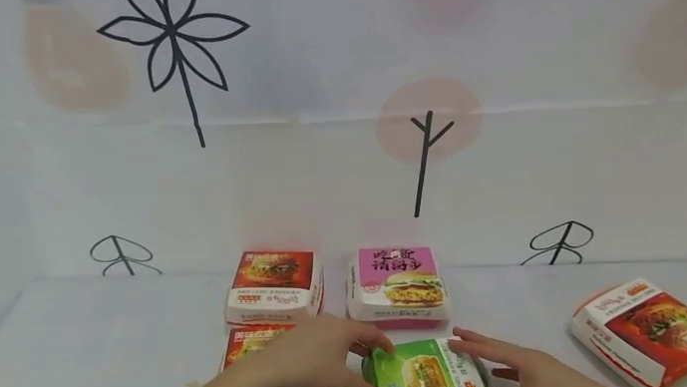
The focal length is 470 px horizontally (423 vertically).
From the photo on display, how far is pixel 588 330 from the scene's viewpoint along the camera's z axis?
550mm

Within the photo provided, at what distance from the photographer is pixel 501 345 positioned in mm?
482

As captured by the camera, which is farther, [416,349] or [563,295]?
[563,295]

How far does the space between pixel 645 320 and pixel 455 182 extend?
0.266 meters

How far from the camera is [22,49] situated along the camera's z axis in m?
0.459

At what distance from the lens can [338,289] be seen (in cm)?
66.4

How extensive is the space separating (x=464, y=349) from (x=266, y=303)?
0.783ft

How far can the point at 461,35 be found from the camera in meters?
0.467

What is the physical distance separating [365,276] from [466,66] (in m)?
0.305

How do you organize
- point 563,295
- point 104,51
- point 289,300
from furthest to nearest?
point 563,295, point 289,300, point 104,51

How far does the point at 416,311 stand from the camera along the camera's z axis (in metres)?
0.571

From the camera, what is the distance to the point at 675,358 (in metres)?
0.486

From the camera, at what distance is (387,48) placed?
469 millimetres

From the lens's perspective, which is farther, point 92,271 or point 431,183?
point 92,271

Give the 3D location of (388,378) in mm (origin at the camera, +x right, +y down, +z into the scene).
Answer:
(46, 212, 481)

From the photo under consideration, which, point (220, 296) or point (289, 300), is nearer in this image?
point (289, 300)

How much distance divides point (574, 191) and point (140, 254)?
1.971 ft

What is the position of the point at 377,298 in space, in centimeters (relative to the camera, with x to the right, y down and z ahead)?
(4.2, 14.2, 57.0)

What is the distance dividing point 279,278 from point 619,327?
1.301ft

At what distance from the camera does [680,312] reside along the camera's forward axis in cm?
52.8

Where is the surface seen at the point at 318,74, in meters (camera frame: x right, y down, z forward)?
(-0.025, -0.134, 0.480)

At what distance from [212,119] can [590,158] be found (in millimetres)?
442

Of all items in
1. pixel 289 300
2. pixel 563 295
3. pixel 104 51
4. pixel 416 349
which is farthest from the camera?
pixel 563 295
